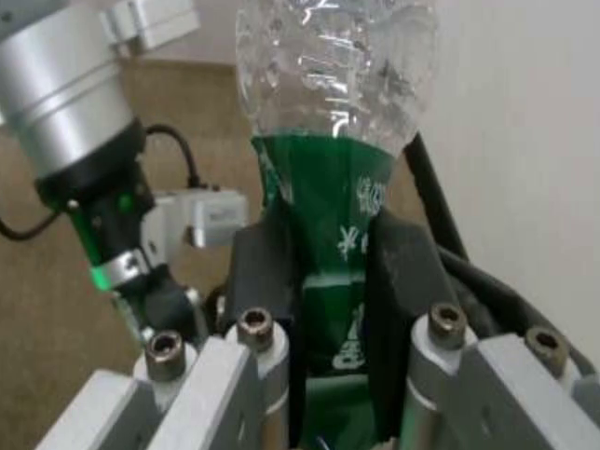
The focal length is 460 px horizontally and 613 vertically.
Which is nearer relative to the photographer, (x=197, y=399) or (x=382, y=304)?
(x=197, y=399)

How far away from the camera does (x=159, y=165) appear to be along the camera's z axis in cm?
77.6

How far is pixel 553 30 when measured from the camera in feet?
1.94

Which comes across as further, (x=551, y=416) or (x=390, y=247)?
(x=390, y=247)

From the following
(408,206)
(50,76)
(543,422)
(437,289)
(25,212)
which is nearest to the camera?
(543,422)

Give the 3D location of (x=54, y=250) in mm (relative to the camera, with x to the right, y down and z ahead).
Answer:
(-349, 27, 634)

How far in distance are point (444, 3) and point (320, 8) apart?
789 millimetres

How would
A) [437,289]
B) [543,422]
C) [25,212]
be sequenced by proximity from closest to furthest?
[543,422]
[437,289]
[25,212]

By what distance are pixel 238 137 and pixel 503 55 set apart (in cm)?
44.3

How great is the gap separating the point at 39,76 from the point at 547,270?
1.967ft

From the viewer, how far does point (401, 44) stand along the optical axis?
0.11m

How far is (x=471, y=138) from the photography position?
751 millimetres

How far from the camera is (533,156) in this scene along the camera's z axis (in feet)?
2.06

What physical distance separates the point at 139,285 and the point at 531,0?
0.59 meters

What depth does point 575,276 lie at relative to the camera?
1.861 ft

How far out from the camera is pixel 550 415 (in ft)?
0.21

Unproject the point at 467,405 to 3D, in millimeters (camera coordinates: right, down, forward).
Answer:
(29, 24, 81)

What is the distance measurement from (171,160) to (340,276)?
0.72 metres

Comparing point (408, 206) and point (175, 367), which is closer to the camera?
point (175, 367)

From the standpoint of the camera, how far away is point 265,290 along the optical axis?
95mm

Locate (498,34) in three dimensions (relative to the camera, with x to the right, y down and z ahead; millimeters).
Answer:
(293, -211, 686)

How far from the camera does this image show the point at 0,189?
0.67 meters

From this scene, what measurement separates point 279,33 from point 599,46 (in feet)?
1.82
